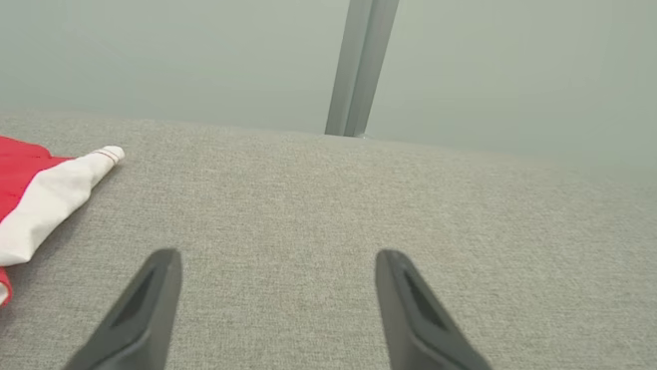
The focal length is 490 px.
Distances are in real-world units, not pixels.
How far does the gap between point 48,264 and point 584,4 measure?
29.05 inches

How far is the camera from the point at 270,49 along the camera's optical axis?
70.6 centimetres

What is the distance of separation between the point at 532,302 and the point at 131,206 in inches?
9.29

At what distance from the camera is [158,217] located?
0.28 metres

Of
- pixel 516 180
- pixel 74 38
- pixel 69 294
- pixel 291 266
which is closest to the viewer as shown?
pixel 69 294

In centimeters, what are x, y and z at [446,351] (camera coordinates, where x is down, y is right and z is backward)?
(2.8, 2.0, -8.2)

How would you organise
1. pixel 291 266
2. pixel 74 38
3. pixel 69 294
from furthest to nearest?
1. pixel 74 38
2. pixel 291 266
3. pixel 69 294

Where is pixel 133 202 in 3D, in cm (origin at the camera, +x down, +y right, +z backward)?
(1.0, -11.9, -28.6)

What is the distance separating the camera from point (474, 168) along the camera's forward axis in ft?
1.37

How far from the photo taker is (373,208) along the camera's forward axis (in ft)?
1.09

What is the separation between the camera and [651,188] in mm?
448

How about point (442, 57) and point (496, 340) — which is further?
point (442, 57)

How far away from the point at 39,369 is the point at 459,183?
310 millimetres

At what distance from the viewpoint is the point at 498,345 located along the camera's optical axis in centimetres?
24.4

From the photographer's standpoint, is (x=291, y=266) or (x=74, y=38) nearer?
(x=291, y=266)

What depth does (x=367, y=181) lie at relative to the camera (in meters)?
0.36

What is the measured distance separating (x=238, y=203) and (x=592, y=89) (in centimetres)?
66.4

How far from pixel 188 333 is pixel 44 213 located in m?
0.10

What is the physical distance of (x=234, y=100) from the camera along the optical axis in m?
0.73

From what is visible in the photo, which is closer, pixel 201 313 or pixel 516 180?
pixel 201 313

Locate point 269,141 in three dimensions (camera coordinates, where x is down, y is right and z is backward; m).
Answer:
(-0.035, -0.048, -0.398)

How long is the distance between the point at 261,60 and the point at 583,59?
454 mm

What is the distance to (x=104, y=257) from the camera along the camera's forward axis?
0.787 ft
